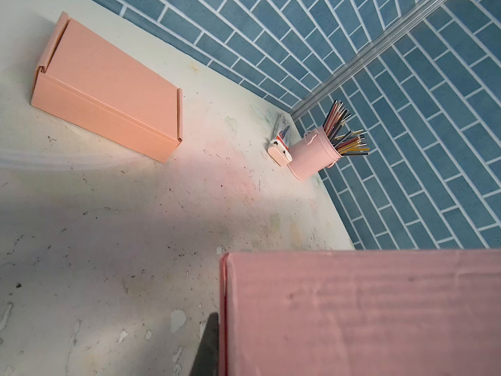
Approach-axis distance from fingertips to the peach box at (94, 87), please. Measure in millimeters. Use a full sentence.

Looking down the gripper's axis, the fingertips are behind the peach box at (94, 87) by 203 millimeters.

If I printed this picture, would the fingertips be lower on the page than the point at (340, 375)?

No.

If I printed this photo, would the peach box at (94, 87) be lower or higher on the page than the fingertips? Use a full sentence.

The peach box at (94, 87) is higher in the photo.

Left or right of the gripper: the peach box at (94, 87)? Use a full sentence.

To reach the peach box at (94, 87), the hand has to go left.

